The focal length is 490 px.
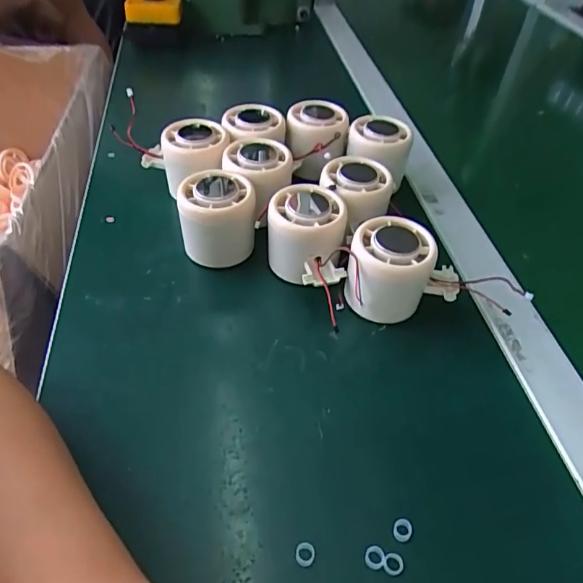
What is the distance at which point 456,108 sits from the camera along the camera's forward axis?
1.530 metres

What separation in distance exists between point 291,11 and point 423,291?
2.101 feet

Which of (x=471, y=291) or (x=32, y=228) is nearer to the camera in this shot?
(x=471, y=291)

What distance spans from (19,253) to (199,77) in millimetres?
449

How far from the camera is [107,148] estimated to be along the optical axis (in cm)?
46.8

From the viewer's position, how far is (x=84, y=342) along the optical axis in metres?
0.320

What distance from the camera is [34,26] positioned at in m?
0.816

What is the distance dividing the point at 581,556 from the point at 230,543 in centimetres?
17.4

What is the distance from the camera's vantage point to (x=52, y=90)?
67.5cm

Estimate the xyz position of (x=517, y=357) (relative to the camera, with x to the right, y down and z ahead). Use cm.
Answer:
(15.0, 4.4, 32.4)

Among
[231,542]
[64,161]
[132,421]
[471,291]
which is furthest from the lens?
[64,161]

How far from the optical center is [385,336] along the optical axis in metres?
0.335

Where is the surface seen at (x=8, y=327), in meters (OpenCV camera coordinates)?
(-0.237, 0.030, 0.407)

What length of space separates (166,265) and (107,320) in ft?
0.201

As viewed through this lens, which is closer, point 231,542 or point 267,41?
point 231,542

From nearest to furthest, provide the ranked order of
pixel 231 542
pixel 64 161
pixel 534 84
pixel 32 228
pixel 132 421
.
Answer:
pixel 231 542, pixel 132 421, pixel 32 228, pixel 64 161, pixel 534 84

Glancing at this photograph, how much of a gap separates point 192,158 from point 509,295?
259 mm

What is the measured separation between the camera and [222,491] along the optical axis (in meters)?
0.254

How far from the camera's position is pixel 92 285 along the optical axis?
350 millimetres

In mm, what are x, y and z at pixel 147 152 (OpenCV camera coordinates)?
(-123, -119, 417)

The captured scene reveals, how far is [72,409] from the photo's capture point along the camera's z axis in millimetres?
289

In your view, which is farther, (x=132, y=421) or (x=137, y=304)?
(x=137, y=304)

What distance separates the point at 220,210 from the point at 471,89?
1.390 m
